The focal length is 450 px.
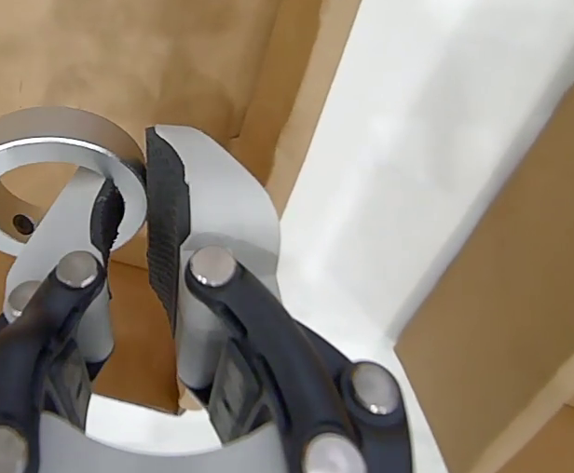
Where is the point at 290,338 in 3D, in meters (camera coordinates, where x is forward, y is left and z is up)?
(0.080, 0.000, -0.017)

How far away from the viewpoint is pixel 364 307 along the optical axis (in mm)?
228

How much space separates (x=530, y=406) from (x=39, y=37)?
0.21 m

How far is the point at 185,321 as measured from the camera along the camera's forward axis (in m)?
0.09

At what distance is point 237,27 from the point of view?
0.15 m

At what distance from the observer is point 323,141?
18.3 centimetres

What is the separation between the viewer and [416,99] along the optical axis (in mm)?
178

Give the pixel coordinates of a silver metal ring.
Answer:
(45, 182)

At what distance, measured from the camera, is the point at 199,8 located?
0.15 metres

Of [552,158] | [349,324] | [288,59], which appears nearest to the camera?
[288,59]

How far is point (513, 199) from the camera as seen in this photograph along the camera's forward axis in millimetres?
193

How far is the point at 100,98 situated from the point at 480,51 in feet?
0.47

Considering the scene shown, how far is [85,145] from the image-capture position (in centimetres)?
9.7

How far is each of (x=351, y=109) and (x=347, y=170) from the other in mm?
26

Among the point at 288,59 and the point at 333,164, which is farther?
the point at 333,164

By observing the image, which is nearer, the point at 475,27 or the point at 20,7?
the point at 20,7

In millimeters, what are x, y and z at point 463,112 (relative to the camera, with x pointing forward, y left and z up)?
(182, -65, 47)

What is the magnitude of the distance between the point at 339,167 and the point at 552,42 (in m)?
0.09
